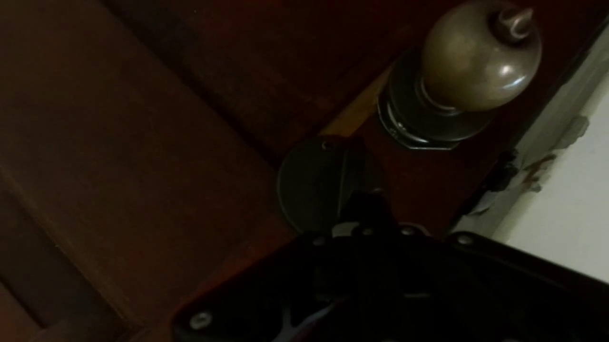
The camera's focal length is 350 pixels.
Which object lies further away from the lens, pixel (182,19) or the lock at pixel (309,185)?
pixel (182,19)

Depth to the round brass knob at pixel (480,57), please. In meters, please. Number only.
0.155

Give me the depth of the brown door at pixel (156,228). In meters, please. Number only.
0.176

